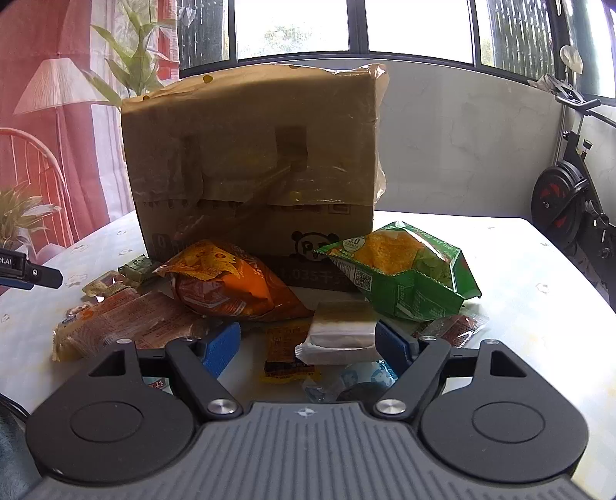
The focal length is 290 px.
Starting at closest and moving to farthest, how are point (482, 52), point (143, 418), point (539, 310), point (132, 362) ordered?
point (143, 418)
point (132, 362)
point (539, 310)
point (482, 52)

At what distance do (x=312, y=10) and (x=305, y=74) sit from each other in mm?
1593

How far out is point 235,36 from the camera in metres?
1.28

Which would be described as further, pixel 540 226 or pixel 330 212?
pixel 540 226

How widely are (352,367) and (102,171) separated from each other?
0.71m

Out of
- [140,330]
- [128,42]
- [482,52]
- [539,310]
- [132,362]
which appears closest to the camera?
[132,362]

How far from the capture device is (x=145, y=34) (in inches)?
21.33

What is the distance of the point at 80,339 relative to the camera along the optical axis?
6.71 inches

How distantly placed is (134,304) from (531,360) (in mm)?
345

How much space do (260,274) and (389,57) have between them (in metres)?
1.60

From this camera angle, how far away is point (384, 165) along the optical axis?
147.8cm

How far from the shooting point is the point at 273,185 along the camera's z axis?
0.824 ft

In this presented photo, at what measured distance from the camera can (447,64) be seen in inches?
48.49

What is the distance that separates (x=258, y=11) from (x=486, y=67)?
54.37 inches

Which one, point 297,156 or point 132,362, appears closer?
point 132,362

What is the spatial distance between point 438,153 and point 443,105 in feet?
0.92

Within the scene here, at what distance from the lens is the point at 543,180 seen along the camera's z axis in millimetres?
1167

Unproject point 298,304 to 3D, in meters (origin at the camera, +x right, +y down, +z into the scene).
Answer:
(-0.008, 0.042, 0.242)

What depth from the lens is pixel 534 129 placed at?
3.953 ft

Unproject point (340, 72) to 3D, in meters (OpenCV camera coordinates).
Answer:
(0.026, -0.146, 0.196)

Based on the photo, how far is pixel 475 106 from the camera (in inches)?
48.61

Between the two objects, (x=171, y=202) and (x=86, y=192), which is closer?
(x=171, y=202)

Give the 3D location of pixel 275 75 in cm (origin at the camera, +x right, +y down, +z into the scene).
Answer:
(-2.7, -14.9, 20.4)
